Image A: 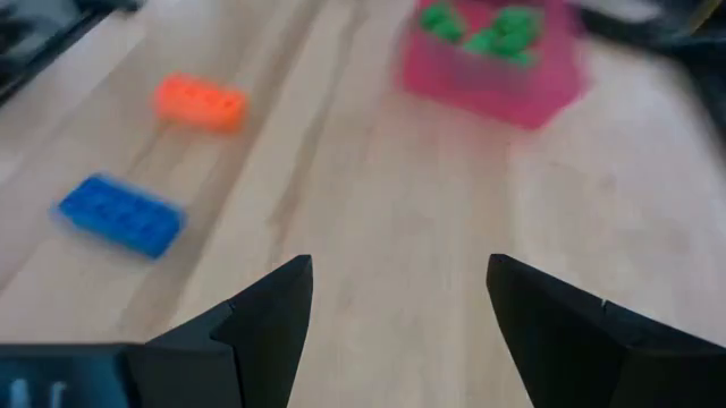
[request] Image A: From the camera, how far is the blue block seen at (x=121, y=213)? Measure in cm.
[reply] Approximately 22.4 centimetres.
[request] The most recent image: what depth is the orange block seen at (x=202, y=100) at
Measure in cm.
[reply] Approximately 29.0 centimetres.
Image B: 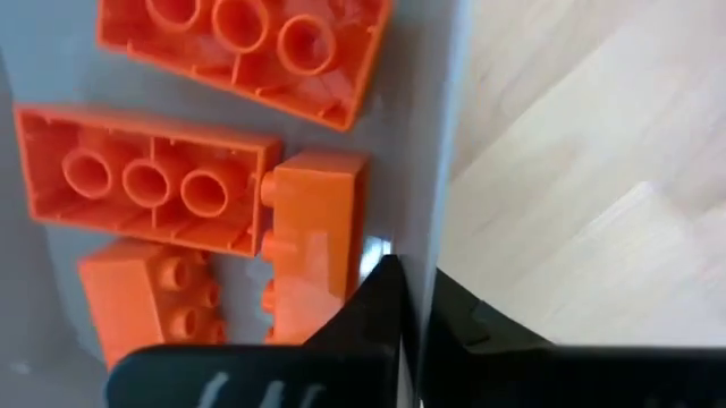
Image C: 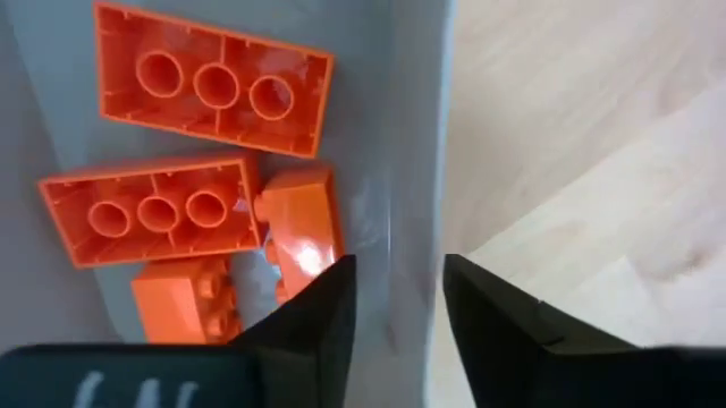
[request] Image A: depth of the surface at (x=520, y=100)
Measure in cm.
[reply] Approximately 36.5 centimetres.
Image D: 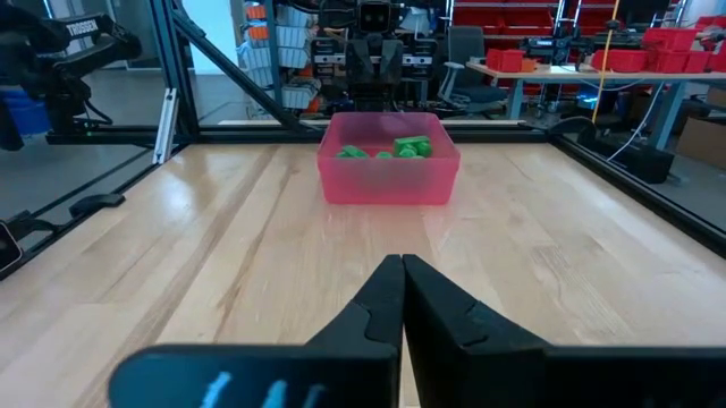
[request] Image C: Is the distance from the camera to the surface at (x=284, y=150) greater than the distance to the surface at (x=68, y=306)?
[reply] No.
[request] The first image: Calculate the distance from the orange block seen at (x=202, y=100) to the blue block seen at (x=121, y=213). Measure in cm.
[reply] Approximately 11.3 centimetres.
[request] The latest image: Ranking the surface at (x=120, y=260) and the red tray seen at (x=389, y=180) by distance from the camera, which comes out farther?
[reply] The red tray seen at (x=389, y=180).
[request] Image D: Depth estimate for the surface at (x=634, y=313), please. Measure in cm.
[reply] Approximately 30.8 centimetres.
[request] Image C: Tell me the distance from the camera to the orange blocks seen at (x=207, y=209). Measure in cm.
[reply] Approximately 11.8 centimetres.
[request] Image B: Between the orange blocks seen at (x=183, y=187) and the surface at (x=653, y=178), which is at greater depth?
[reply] The surface at (x=653, y=178).
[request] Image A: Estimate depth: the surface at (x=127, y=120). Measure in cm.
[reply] Approximately 29.2 centimetres.
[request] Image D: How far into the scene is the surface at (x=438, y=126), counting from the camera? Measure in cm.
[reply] Approximately 60.0 centimetres.
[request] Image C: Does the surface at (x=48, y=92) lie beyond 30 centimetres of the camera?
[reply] No.
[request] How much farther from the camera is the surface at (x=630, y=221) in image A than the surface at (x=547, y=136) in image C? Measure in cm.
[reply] 20.8 centimetres.
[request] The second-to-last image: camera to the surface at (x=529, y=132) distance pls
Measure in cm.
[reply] Approximately 14.4 centimetres.
